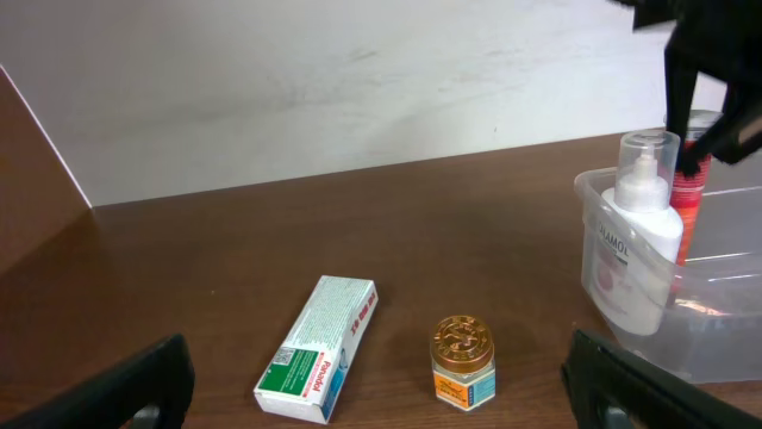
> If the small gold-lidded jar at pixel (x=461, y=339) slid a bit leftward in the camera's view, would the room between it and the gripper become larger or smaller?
smaller
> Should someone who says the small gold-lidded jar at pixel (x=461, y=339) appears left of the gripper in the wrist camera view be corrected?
yes
